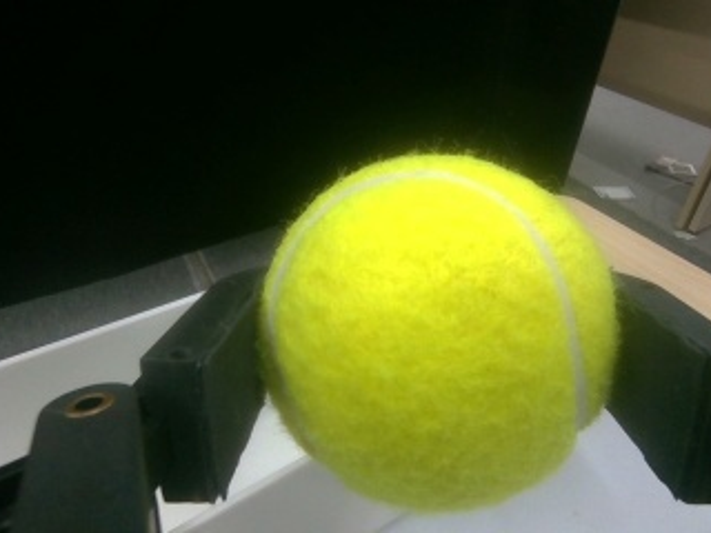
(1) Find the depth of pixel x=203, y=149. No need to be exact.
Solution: 1095 mm.
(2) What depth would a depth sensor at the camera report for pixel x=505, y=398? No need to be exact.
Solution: 63 mm.
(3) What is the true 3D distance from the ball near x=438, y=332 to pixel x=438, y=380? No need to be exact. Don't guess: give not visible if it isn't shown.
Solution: 7 mm.
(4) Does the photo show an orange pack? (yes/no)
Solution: No.
